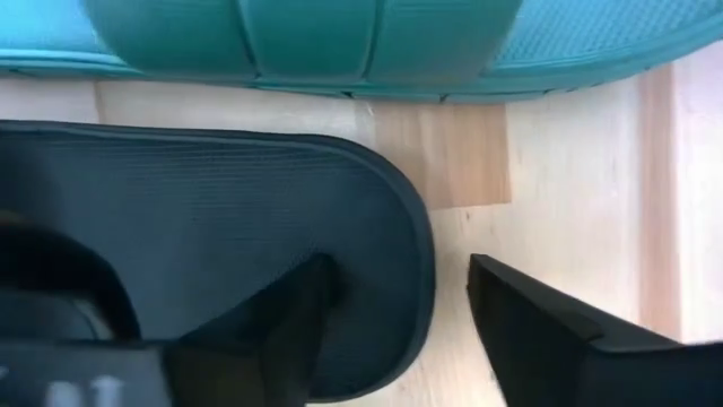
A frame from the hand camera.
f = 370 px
<question>Quick one: fingertip distance to the black slide at <207, 209>?</question>
<answer>58 millimetres.</answer>
